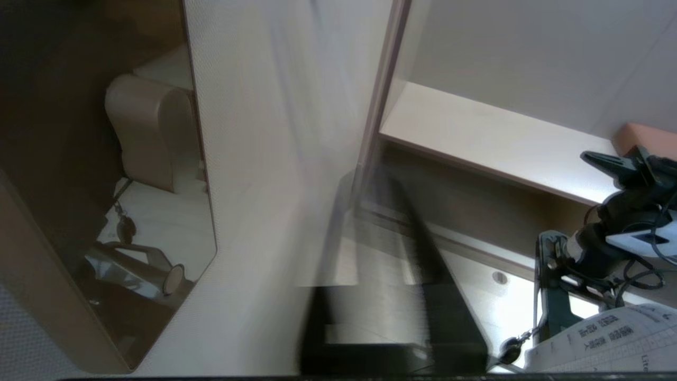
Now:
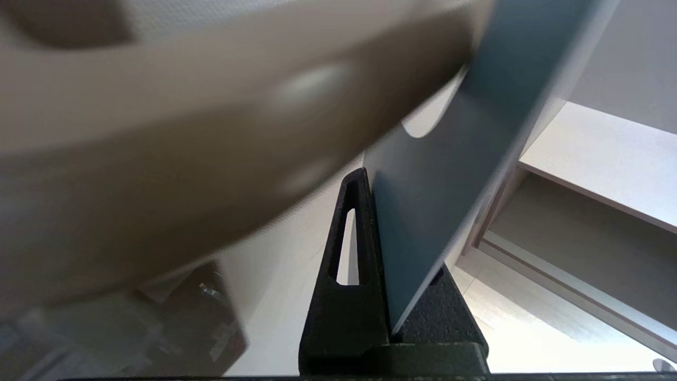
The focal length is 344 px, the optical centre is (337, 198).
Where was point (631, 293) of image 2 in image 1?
[472, 229]
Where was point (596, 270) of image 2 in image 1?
[448, 216]
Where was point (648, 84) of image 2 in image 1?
[461, 65]
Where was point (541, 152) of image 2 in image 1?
[397, 123]
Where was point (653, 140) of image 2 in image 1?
[471, 108]
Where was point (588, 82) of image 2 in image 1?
[422, 64]
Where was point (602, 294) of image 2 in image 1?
[454, 234]
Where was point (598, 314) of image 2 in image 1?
[454, 250]
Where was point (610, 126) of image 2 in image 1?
[441, 100]
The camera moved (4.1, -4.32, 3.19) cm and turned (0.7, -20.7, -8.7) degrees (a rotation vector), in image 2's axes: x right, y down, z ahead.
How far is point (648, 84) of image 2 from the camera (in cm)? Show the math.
In image 1: (461, 65)
Lens distortion: too large to triangulate
Estimated depth ≈ 104.1 cm
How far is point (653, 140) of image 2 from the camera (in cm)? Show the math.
In image 1: (471, 108)
Lens distortion: too large to triangulate
Estimated depth ≈ 104.2 cm
